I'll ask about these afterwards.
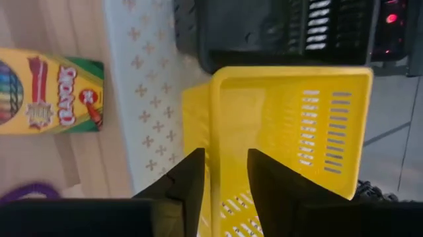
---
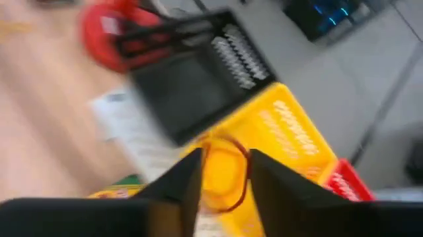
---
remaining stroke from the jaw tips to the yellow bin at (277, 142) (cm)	16
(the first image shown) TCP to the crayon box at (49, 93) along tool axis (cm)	9
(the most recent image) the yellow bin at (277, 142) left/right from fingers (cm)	8 to the right
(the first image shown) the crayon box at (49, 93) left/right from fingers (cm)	15 to the left
